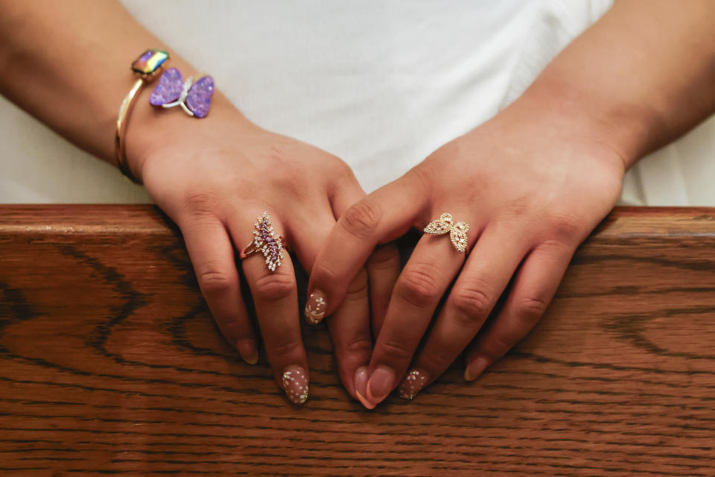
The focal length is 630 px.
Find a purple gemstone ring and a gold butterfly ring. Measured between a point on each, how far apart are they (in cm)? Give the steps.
Purple gemstone ring: at (266, 243), depth: about 27.0 cm
Gold butterfly ring: at (451, 229), depth: about 27.1 cm
Gap across the image: about 8.0 cm
Depth gap = 27.1 - 27.0 = 0.1 cm
Total distance = sqrt(gap across the image^2 + depth gap^2) = sqrt(8.0^2 + 0.1^2) = 8.0 cm
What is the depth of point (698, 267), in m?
0.276
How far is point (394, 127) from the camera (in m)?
0.352
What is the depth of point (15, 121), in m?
0.373
